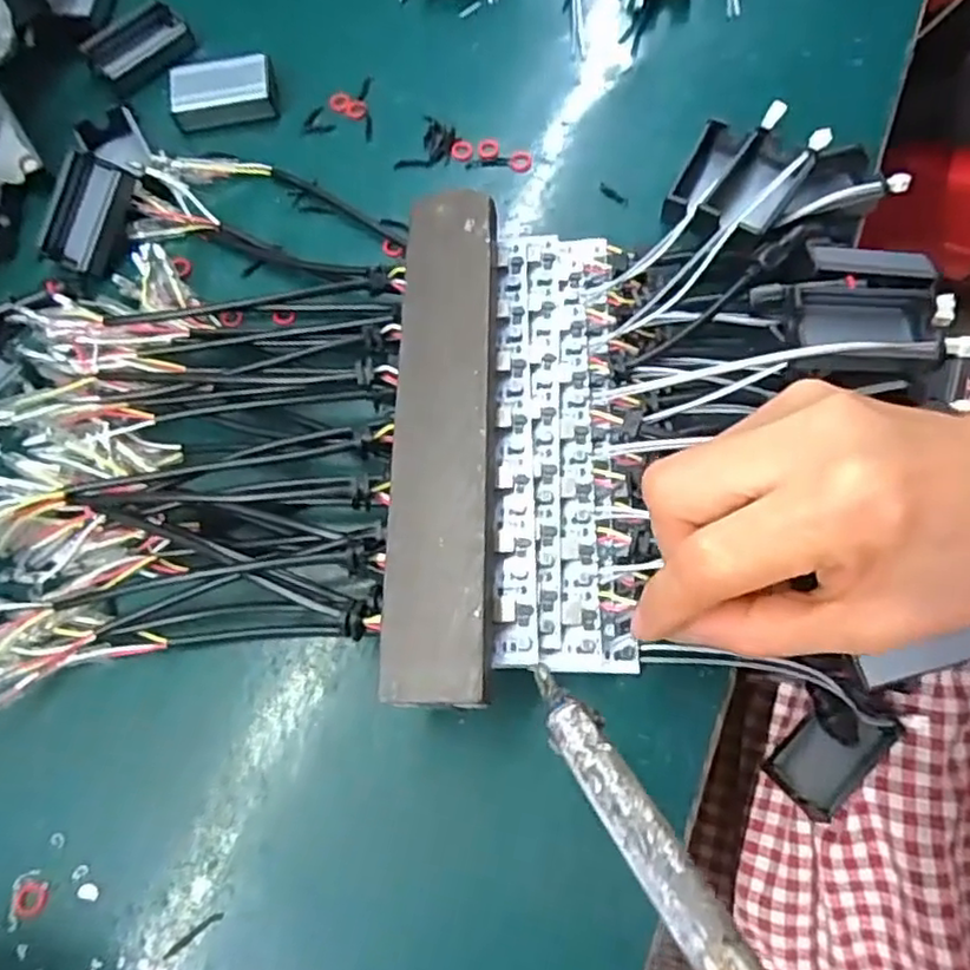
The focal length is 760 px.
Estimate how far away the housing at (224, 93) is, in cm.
37.4
